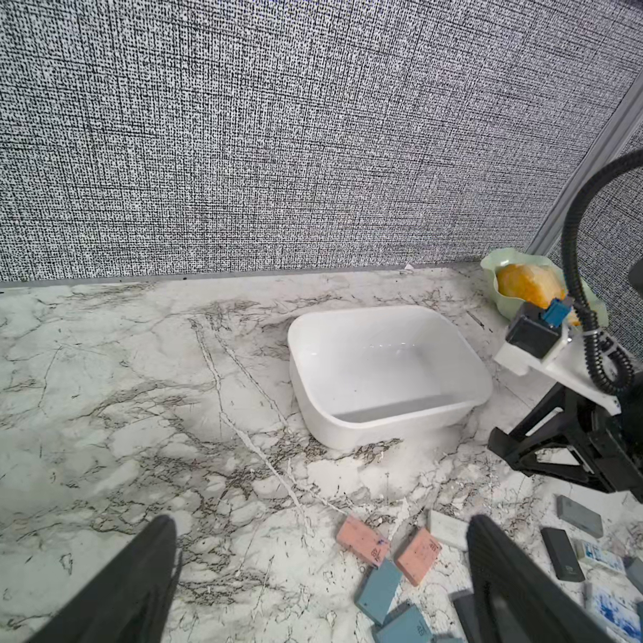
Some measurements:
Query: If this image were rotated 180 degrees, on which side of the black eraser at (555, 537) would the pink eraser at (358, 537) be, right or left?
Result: Right.
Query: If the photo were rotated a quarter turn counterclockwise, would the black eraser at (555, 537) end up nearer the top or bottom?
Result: Top.
